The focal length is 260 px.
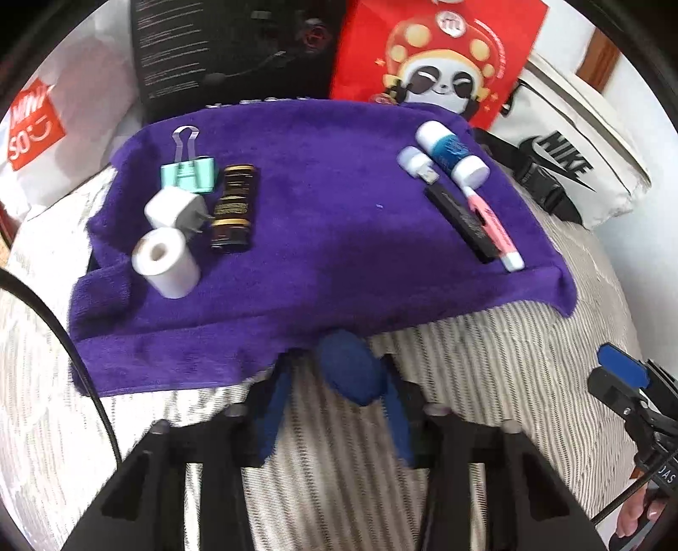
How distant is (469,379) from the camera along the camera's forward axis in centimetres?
14.0

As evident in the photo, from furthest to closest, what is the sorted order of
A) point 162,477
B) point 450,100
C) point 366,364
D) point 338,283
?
point 450,100 > point 338,283 > point 366,364 > point 162,477

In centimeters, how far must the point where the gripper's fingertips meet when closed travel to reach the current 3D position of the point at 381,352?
2.7

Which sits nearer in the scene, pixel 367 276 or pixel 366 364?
pixel 366 364

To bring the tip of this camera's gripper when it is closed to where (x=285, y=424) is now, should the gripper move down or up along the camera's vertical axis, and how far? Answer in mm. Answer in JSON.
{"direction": "down", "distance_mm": 30}

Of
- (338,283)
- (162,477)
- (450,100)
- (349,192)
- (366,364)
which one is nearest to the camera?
(162,477)

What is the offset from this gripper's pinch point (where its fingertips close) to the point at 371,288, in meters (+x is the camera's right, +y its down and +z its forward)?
(0.022, -0.038, 0.022)

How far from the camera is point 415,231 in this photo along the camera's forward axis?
0.583 feet

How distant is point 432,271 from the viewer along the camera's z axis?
0.164m

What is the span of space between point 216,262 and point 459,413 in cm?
17.0

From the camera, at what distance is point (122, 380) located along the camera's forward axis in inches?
3.96

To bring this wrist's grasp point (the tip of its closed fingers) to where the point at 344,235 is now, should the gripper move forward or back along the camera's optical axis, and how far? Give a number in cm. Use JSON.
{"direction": "forward", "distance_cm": 3.5}

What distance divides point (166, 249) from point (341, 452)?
137mm

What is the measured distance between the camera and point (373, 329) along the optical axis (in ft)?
0.389

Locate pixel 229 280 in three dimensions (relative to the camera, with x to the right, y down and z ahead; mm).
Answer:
(-60, -8, 140)

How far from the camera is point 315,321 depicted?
10.4 cm

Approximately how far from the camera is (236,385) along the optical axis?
0.398 ft

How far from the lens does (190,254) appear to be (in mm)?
125

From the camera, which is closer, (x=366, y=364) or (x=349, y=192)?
(x=366, y=364)

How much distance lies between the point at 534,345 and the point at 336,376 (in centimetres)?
16.7

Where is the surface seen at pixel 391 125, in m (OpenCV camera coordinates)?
(0.057, -0.170, 0.218)

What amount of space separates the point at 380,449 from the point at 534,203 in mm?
338

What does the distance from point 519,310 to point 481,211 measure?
0.089m

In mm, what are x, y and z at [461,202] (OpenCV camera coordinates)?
(113, -82, 203)

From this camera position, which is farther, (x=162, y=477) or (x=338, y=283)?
(x=338, y=283)

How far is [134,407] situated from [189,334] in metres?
0.073

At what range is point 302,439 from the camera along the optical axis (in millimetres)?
115
